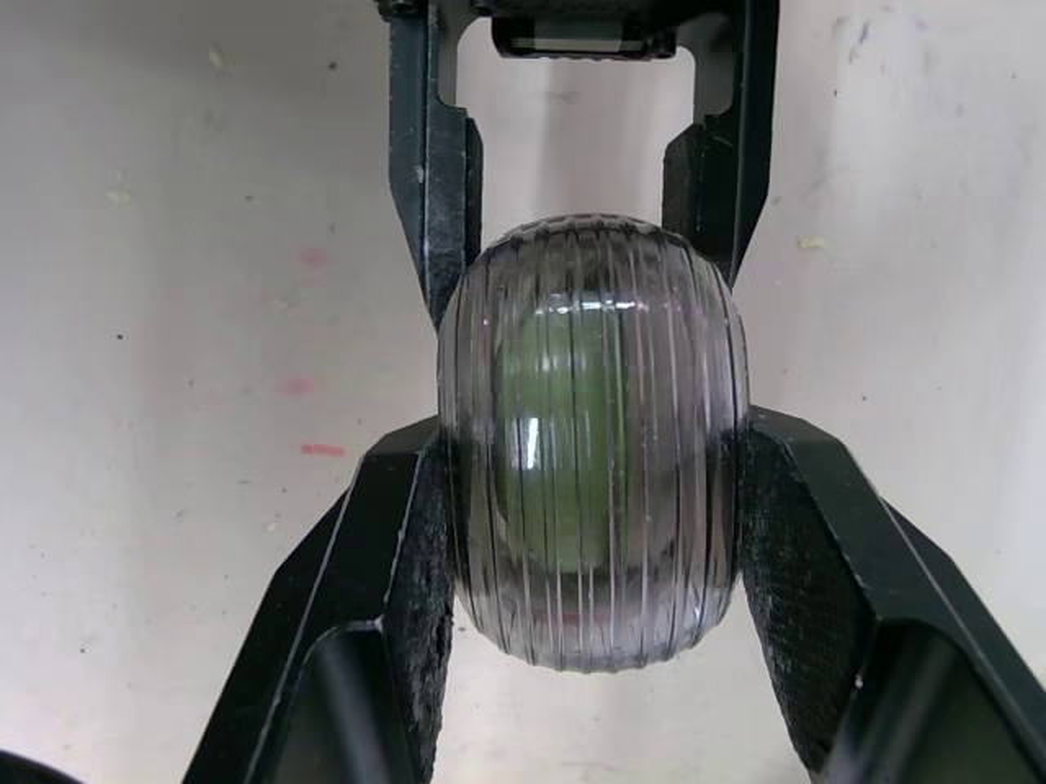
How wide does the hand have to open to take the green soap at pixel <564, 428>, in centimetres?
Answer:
About 1.6 cm
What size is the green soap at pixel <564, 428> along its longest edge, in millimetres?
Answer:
About 34 mm
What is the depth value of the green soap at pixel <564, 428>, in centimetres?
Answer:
About 8.1 cm
